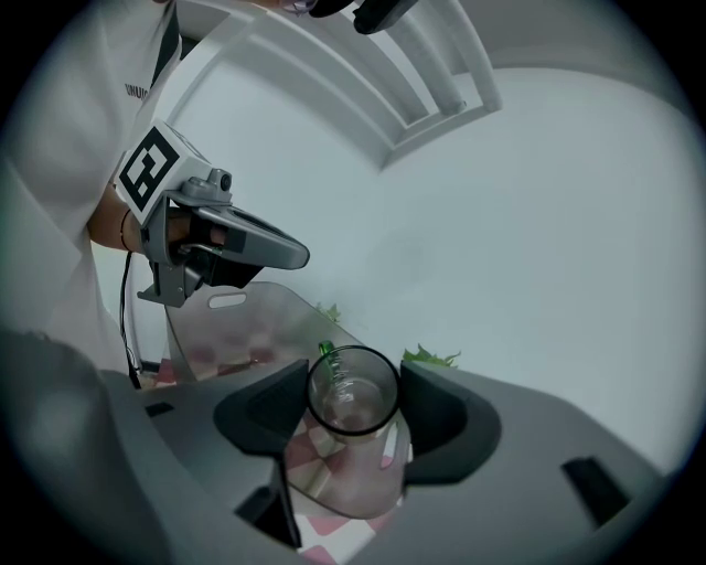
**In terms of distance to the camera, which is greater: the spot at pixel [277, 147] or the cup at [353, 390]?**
spot at pixel [277, 147]

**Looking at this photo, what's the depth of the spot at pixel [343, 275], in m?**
0.766

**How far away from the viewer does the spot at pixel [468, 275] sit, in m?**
0.396

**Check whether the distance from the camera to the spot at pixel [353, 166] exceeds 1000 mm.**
Nope

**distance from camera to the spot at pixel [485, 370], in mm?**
307

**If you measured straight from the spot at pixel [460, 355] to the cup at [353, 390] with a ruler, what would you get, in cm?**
39.7

